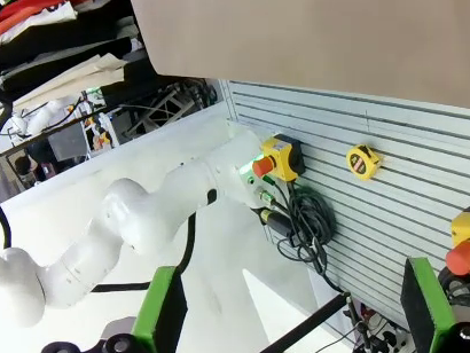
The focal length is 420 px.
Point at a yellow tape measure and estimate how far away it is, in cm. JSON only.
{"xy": [363, 162], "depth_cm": 71.2}
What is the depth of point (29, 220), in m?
1.621
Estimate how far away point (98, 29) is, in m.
1.671
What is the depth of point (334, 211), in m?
0.905
